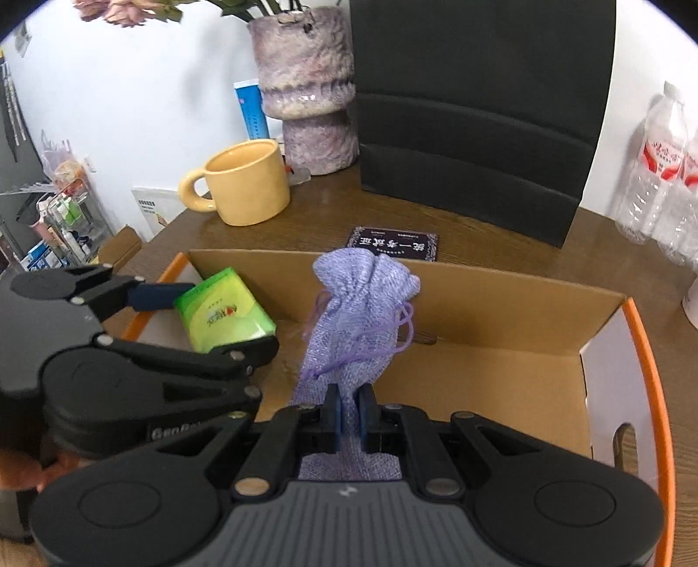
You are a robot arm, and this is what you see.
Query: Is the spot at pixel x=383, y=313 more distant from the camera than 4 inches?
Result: Yes
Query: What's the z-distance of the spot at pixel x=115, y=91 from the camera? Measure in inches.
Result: 23.1
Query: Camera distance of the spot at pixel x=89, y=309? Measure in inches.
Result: 4.6
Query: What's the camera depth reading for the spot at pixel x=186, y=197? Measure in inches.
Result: 14.3
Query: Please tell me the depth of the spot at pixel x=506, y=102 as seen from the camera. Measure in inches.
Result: 8.8
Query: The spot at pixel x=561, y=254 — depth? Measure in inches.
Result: 11.6
